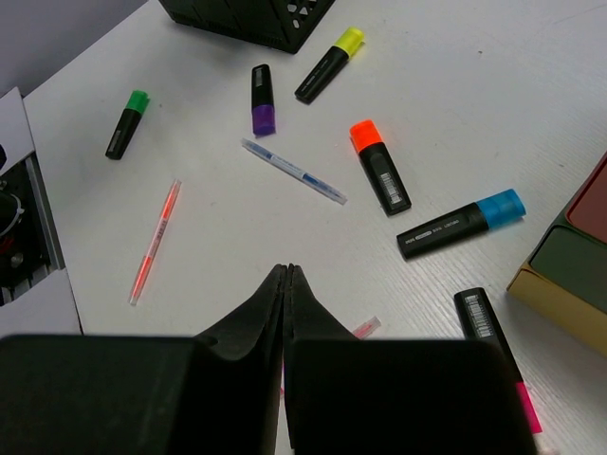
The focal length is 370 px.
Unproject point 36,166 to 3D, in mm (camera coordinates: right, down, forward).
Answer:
(-413, -103, 567)

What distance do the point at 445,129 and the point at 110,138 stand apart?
45.1 centimetres

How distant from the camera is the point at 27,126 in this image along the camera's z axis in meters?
0.611

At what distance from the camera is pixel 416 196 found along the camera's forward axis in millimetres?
351

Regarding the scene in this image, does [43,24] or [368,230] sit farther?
[43,24]

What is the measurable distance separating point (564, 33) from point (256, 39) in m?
0.352

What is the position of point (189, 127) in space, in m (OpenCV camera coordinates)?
(-0.150, -0.139, 0.486)

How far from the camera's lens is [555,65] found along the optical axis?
13.96 inches

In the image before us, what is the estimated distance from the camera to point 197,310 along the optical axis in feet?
1.247

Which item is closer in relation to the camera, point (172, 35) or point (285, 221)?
point (285, 221)

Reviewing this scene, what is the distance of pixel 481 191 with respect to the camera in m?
0.333

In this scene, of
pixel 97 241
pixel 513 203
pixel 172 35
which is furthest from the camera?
pixel 172 35

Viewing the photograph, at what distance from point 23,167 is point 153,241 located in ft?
1.032

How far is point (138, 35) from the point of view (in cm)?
60.9

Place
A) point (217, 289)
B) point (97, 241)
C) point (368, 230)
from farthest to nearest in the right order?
point (97, 241), point (217, 289), point (368, 230)

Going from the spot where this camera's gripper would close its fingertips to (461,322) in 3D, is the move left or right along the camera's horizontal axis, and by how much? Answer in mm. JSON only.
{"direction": "right", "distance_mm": 132}

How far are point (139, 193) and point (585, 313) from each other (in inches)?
18.27

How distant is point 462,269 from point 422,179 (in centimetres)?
9.4

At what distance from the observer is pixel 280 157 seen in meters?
0.411

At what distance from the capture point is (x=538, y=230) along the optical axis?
30.6cm

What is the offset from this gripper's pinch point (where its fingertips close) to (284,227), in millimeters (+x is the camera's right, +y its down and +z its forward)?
(-14, -22, 234)

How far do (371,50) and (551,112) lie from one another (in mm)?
206

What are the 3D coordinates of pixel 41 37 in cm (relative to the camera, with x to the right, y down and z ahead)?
(-45.2, -33.7, 63.3)

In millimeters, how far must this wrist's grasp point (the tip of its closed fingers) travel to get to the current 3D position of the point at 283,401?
96

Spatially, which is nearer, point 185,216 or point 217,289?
point 217,289

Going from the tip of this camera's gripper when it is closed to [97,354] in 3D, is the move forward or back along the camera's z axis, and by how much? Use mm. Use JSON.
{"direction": "back", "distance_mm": 116}

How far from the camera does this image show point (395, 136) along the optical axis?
38.3 cm
